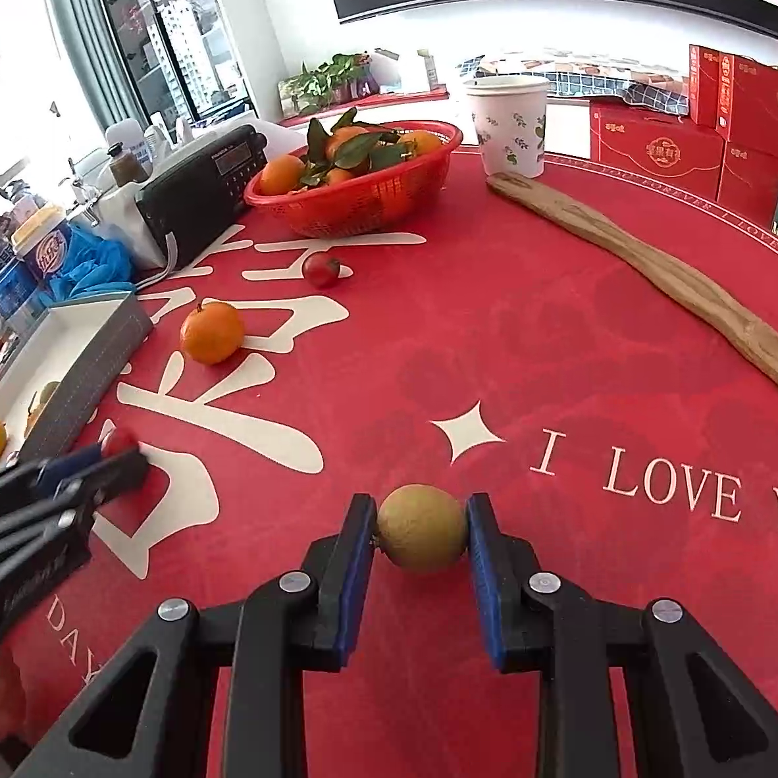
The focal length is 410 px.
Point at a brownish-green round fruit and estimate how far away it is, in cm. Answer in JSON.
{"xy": [422, 526], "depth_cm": 10.3}
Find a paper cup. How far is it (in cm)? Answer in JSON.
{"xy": [506, 104], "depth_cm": 23.5}
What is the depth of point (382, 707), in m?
0.096
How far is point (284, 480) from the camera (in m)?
0.154
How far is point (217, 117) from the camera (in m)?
1.433
